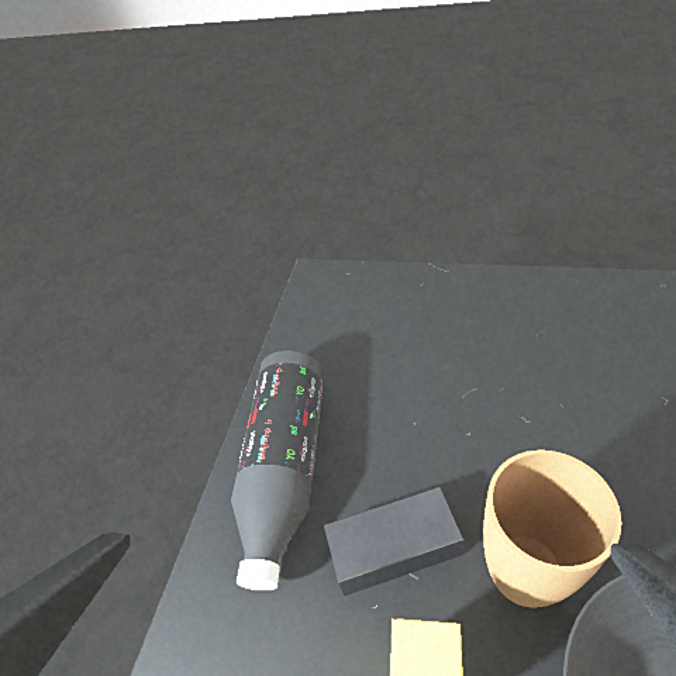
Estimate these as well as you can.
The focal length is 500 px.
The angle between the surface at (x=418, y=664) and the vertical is 90 degrees.
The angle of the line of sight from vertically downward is 43 degrees.
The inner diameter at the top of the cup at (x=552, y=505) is 0.069 m.
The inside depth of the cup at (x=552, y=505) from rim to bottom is 0.113 m.
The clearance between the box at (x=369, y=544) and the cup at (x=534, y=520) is 0.015 m.
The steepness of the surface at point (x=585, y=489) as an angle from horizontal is 89 degrees.
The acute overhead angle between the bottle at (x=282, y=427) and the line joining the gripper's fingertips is 88 degrees.
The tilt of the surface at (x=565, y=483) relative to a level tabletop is 89 degrees.
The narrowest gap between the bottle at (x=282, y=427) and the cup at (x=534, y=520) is 0.138 m.
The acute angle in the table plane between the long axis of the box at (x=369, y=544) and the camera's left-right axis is 15 degrees.
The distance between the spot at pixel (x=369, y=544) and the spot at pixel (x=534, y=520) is 0.128 m.
